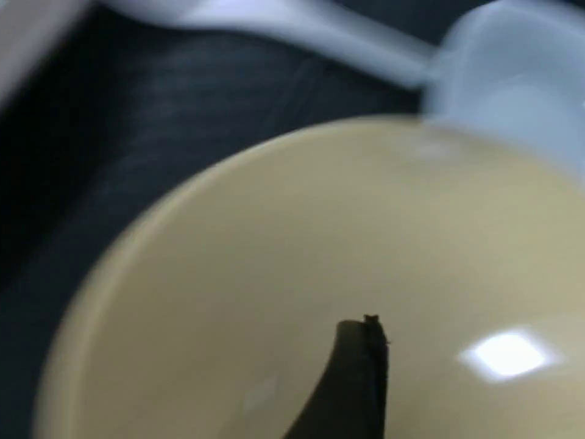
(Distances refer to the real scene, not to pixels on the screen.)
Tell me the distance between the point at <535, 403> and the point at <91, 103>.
About 24 centimetres
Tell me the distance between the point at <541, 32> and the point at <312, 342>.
About 19 centimetres
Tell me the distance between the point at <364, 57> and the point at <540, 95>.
About 9 centimetres
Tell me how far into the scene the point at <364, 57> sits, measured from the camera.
About 26 centimetres
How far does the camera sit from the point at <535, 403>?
About 26 centimetres
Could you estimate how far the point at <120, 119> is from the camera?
About 23 centimetres
